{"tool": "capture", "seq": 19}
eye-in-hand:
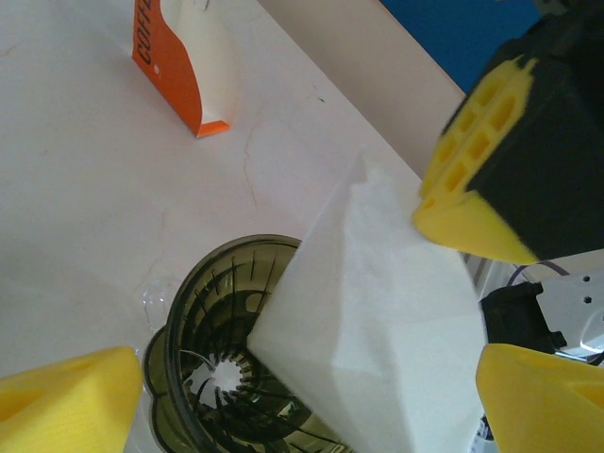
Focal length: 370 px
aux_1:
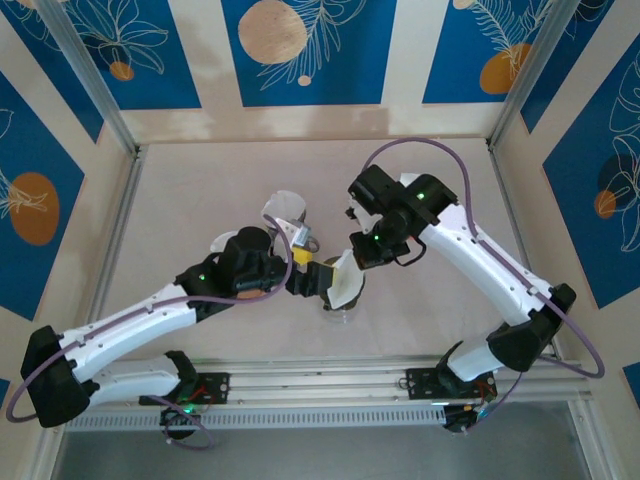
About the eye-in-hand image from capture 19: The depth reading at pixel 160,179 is 37 cm.
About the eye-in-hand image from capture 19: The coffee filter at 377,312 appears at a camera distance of 13 cm.
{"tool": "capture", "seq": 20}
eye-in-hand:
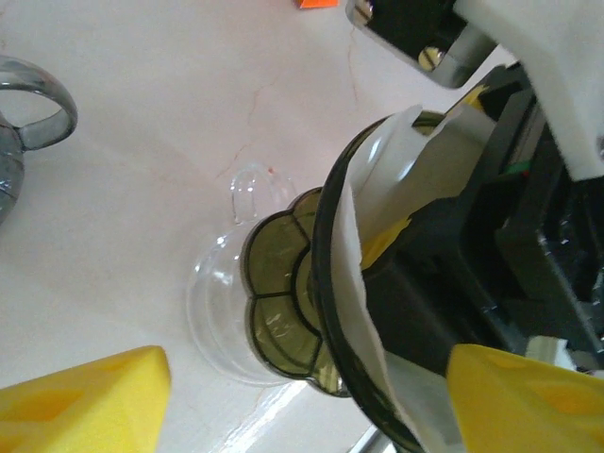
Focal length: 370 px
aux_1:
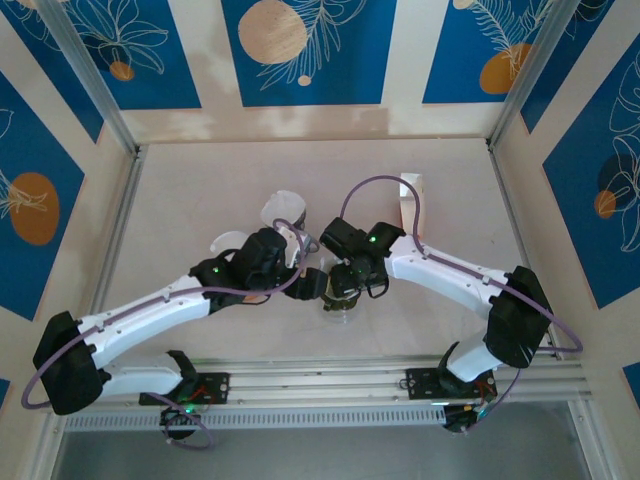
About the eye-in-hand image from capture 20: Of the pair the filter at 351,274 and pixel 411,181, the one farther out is pixel 411,181.
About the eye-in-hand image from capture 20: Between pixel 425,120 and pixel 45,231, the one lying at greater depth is pixel 45,231.
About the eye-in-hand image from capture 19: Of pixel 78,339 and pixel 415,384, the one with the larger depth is pixel 78,339.
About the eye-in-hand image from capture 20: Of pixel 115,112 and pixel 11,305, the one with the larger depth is pixel 115,112.
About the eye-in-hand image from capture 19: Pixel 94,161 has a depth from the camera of 34 cm.
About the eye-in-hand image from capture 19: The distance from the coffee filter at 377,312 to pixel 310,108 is 48 cm.
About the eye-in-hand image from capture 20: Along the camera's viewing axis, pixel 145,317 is 23 cm out.
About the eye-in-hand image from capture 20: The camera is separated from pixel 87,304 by 21 cm.
